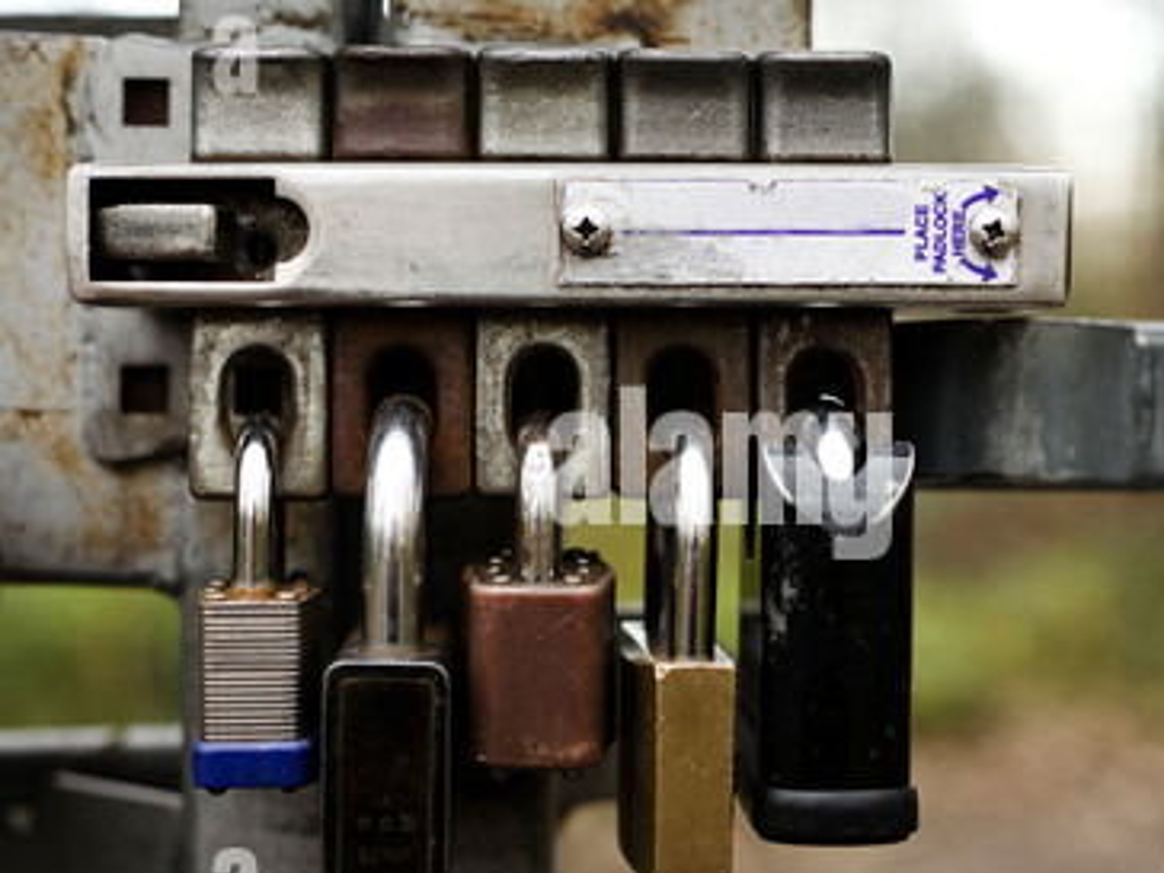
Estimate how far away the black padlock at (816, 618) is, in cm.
69.1
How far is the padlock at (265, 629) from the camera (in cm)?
66.5
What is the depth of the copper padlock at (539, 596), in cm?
66.2
